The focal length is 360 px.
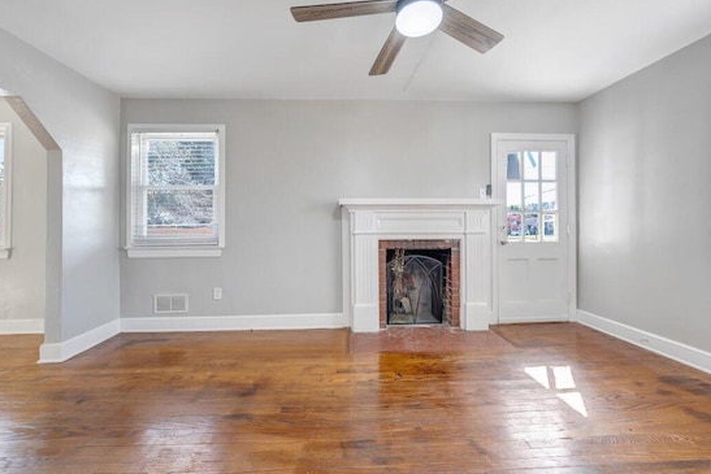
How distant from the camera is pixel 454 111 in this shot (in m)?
4.05

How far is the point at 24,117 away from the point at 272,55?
2005 millimetres

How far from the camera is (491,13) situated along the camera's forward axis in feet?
7.80

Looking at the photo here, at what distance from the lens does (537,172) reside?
4.15m

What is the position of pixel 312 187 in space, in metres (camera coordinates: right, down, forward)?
(-0.48, -0.55, 3.97)

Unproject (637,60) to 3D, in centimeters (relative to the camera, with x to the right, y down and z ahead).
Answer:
(240, -151, 312)

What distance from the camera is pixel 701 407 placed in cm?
227

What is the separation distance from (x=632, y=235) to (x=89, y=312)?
17.0 feet

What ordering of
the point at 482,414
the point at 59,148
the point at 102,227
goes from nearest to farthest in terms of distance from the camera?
the point at 482,414
the point at 59,148
the point at 102,227

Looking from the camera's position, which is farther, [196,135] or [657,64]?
[196,135]

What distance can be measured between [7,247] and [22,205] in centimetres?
45

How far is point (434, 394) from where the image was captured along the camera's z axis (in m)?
2.43

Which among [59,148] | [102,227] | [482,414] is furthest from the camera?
[102,227]

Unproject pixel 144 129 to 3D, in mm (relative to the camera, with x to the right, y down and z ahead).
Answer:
(-2288, -1172, 3839)

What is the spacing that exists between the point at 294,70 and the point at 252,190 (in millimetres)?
1352

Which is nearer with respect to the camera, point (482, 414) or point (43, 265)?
point (482, 414)

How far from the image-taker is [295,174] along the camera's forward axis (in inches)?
156

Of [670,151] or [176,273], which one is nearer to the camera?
[670,151]

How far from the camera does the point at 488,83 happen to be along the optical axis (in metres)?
3.55

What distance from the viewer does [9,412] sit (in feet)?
7.19

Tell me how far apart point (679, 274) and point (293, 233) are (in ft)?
11.4

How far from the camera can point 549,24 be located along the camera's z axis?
2.51 m

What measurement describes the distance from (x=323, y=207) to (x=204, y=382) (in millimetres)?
2082
